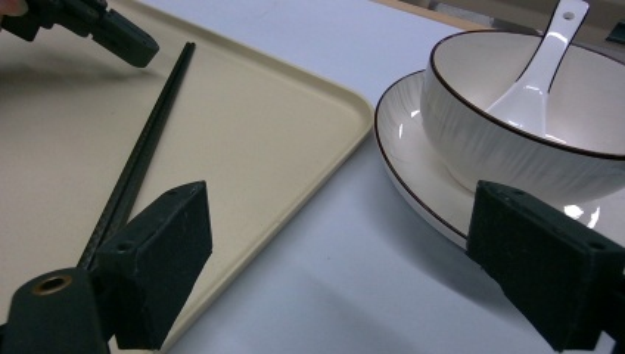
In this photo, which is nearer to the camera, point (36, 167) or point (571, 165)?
point (571, 165)

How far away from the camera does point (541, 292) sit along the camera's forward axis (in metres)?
0.072

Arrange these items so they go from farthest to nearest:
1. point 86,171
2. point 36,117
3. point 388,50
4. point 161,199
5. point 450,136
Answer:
point 388,50 > point 36,117 > point 86,171 > point 450,136 > point 161,199

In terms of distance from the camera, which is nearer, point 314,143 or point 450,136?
point 450,136

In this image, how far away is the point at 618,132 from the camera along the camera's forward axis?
0.169 metres

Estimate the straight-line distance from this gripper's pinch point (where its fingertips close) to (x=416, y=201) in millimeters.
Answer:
57

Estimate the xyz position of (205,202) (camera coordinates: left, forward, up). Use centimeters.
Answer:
(3.0, 9.0, -0.7)

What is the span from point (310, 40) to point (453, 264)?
26.0 cm

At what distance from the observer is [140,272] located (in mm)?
62

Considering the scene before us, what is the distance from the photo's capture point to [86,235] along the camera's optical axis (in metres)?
0.162

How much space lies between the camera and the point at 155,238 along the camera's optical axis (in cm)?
6.6

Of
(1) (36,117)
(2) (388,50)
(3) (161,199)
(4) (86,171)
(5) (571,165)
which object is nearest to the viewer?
(3) (161,199)

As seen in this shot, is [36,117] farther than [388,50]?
No

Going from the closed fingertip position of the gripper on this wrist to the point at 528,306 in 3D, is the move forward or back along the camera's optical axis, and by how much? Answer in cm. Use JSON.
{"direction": "back", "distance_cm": 3.7}

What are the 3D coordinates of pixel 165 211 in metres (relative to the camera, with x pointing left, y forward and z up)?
(0.034, 0.075, -0.008)

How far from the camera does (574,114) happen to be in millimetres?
188

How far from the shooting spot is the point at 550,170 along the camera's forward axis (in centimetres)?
12.9

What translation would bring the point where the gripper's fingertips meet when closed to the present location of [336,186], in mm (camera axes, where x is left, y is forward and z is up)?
(-6, 84, 0)

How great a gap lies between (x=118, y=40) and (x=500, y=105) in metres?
0.268

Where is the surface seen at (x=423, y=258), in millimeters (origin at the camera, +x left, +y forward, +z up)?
(-58, 165, -43)

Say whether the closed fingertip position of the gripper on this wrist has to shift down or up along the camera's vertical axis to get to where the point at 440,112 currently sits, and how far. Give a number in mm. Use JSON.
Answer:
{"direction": "up", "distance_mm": 37}

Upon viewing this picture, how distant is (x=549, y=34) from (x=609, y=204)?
0.105 m

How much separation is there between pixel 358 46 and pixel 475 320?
10.68 inches

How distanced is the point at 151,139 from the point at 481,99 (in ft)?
0.698

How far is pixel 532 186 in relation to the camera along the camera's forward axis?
0.455 ft

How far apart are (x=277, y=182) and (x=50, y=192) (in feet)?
0.417

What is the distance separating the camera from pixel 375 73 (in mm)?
292
